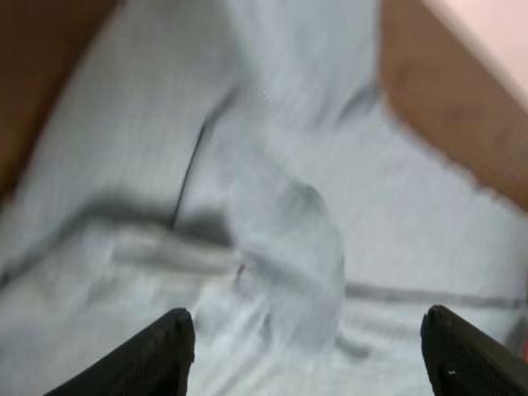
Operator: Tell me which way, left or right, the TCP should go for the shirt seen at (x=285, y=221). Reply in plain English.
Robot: The lateral correction needed for the shirt seen at (x=285, y=221) is to the left.
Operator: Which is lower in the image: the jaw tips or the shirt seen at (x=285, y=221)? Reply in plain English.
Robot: The jaw tips are lower in the image.
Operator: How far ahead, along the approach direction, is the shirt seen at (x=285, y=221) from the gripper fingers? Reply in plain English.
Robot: Looking down the gripper's axis, the fingertips are behind the shirt seen at (x=285, y=221) by 16.2 centimeters.
